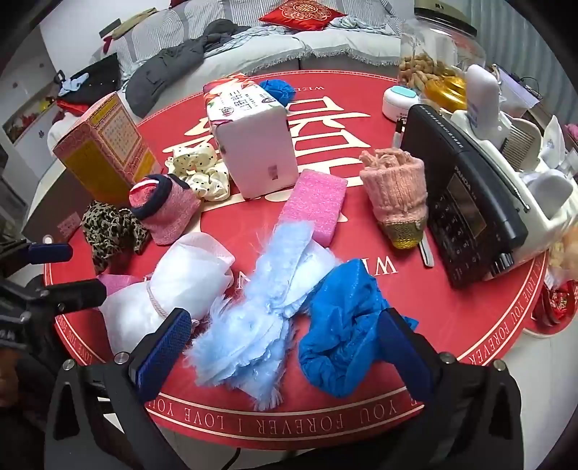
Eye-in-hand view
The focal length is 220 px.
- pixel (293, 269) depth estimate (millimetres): 143
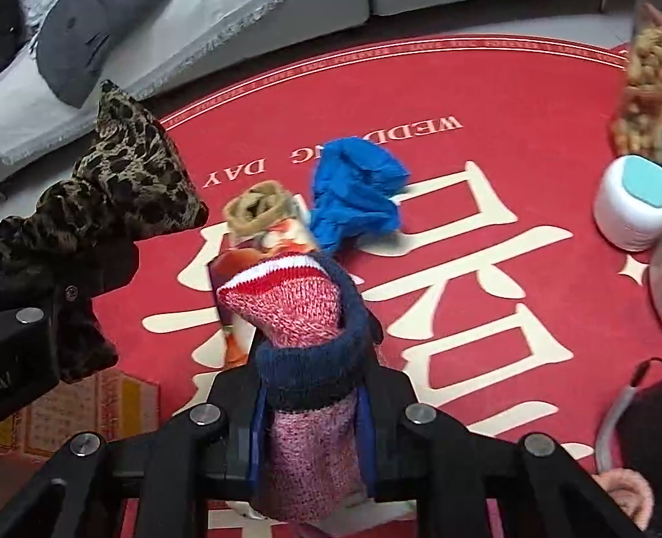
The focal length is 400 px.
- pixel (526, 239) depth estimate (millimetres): 265
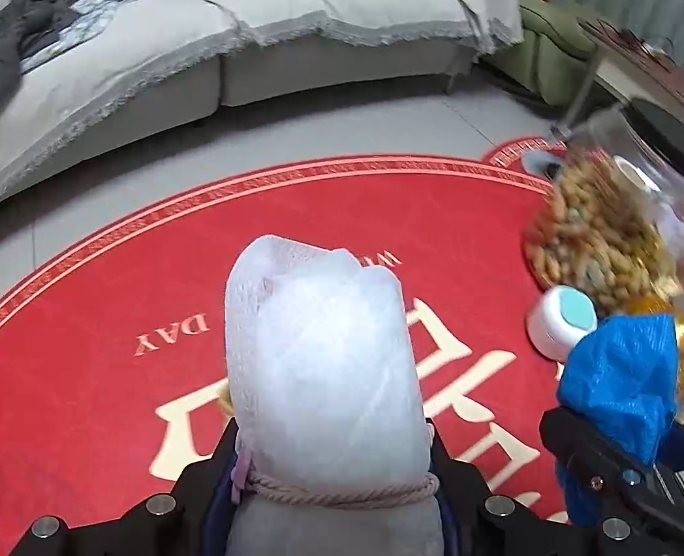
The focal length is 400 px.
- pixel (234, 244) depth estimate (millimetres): 373
